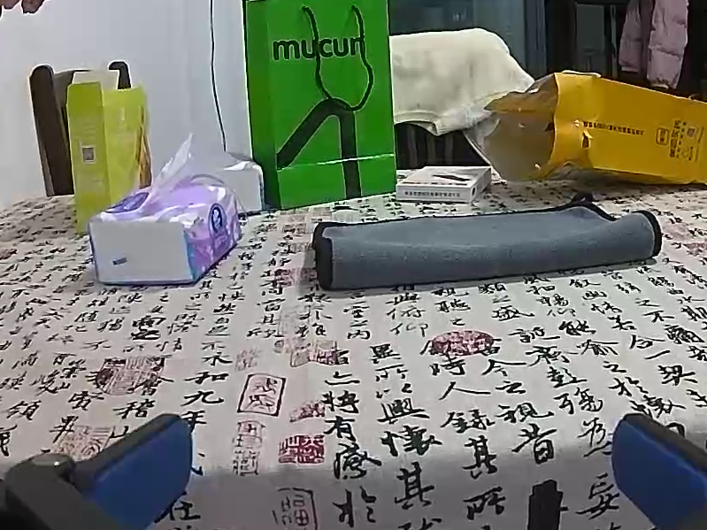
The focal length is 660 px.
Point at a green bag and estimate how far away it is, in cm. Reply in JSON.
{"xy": [319, 97], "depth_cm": 81.5}
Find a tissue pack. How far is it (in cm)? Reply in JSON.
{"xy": [165, 239], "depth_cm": 53.2}
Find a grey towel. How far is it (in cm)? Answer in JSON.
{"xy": [483, 248], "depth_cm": 53.0}
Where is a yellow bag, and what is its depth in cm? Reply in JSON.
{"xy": [620, 133], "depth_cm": 77.9}
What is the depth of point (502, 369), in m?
0.380
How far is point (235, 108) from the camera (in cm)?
208.4
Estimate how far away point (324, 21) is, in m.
0.793
